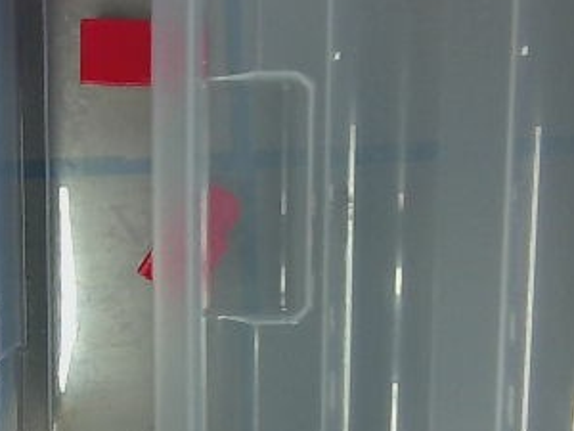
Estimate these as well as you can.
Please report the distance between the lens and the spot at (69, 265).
45.4 cm

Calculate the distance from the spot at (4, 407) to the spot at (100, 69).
17.6 cm

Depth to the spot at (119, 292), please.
45.9 cm

